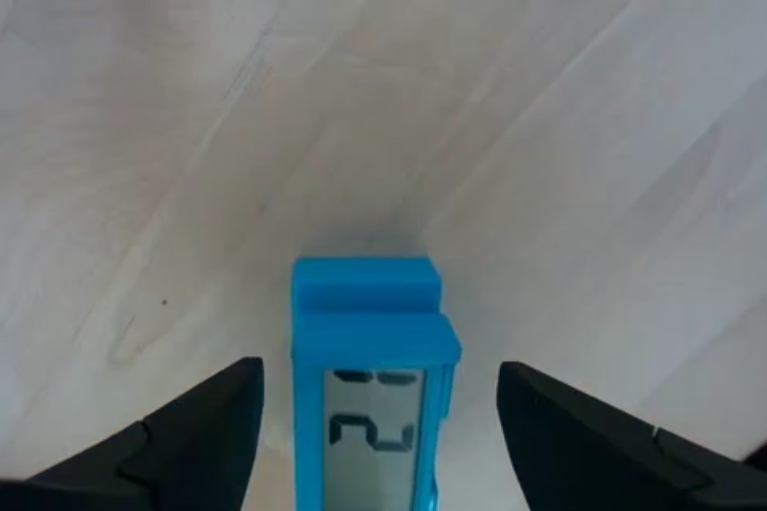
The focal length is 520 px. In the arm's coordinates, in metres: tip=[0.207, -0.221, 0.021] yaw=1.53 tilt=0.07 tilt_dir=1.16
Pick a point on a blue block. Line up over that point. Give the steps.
Blue block: at (373, 409)
Where the gripper would land: (378, 381)
Gap right in the picture ≈ -0.001 m
Gap up in the picture ≈ -0.008 m
Picture right, in the arm's axes = (cos(yaw), sin(yaw)) = (cos(1.53), sin(1.53)) = (0.041, 0.999)
Picture up, in the arm's axes = (-sin(yaw), cos(yaw)) = (-0.999, 0.041)
Move = gap right * picture right + gap up * picture up = -0.001 * (0.041, 0.999) + (-0.008) * (-0.999, 0.041) = (0.008, -0.001) m
Target = tip + move = (0.207, -0.221) + (0.008, -0.001) = (0.215, -0.222) m
Length of the move = sqrt(0.008^2 + (-0.001)^2) = 0.008 m
Already lined up (within 0.02 m)? 0.008 < 0.02, so yes
